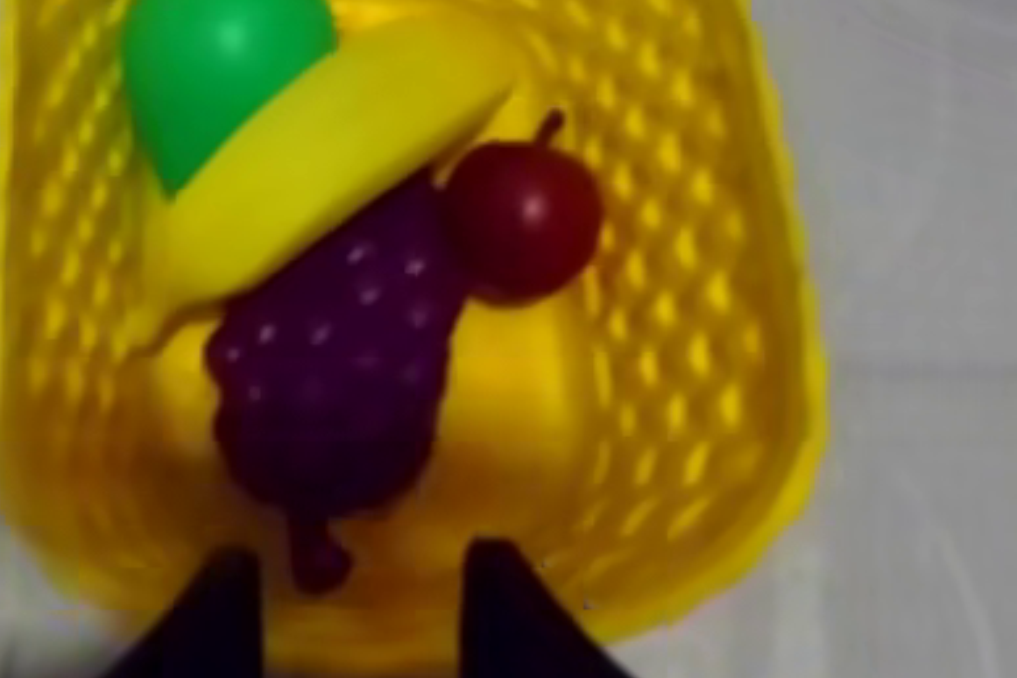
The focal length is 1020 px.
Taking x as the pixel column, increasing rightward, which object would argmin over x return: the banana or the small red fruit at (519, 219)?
the banana
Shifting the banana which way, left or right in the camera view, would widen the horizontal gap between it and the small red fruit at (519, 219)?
left
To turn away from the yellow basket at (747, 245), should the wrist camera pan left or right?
left
